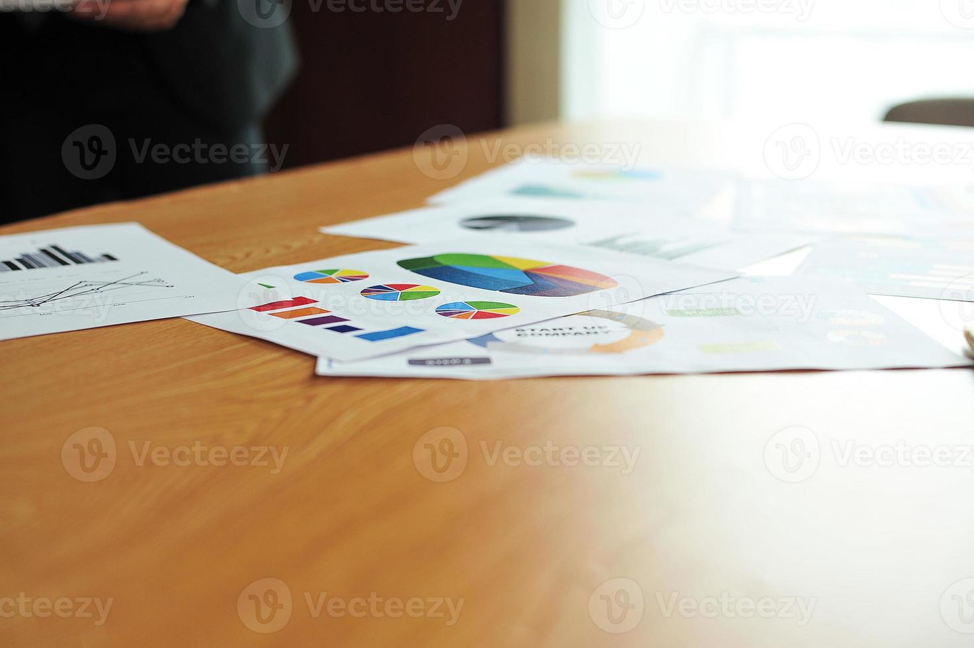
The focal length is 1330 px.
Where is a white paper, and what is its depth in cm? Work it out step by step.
Pixel: (440, 294)
Opposite edges: (190, 318), (731, 275)
Size in the image = sqrt((731 - 190)^2 + (318 - 275)^2) = 543 px
Real size ≈ 33.5 cm
Depth = focal length * real size / size in the image = 1330 * 33.5 / 543 = 82.1 cm
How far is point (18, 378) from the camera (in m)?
0.709
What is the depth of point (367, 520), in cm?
58.8
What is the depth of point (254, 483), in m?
0.614
